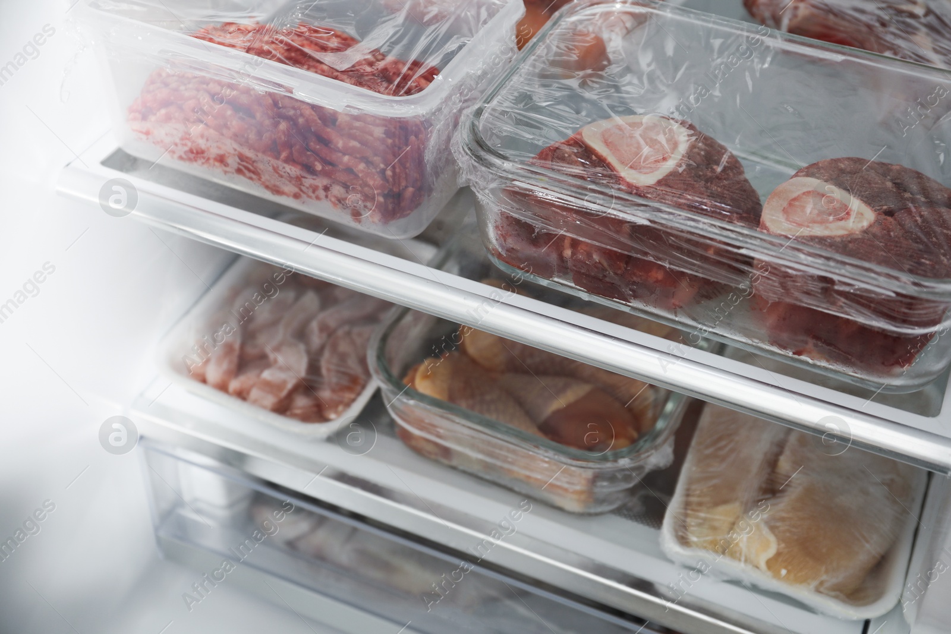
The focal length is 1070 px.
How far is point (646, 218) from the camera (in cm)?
42.3
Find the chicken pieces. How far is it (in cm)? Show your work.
Position in the image: (539, 393)
Edges: (416, 366), (655, 421)
Apparent size = √((655 − 416)² + (421 − 366)²) = 245 px
Physical size ≈ 13.1 cm
Depth = focal length × physical size / apparent size = 1070 × 13.1 / 245 = 57.2 cm
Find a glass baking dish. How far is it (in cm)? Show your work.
Position in the image: (509, 442)
Edges: (372, 345), (660, 467)
Apparent size = √((660 − 372)² + (467 − 345)²) = 313 px
Physical size ≈ 16.4 cm
Depth = focal length × physical size / apparent size = 1070 × 16.4 / 313 = 56.1 cm
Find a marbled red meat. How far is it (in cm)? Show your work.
Position in the image: (294, 125)
Edges: (142, 91), (422, 151)
Apparent size = √((422 − 142)² + (151 − 91)²) = 286 px
Physical size ≈ 12.6 cm
Depth = focal length × physical size / apparent size = 1070 × 12.6 / 286 = 47.1 cm
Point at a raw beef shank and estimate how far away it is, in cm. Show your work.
Position in the image: (618, 239)
Edges: (494, 229), (759, 199)
Apparent size = √((759 − 494)² + (229 − 199)²) = 267 px
Physical size ≈ 11.0 cm
Depth = focal length × physical size / apparent size = 1070 × 11.0 / 267 = 44.1 cm
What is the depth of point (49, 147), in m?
0.498
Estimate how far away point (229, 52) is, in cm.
45.9
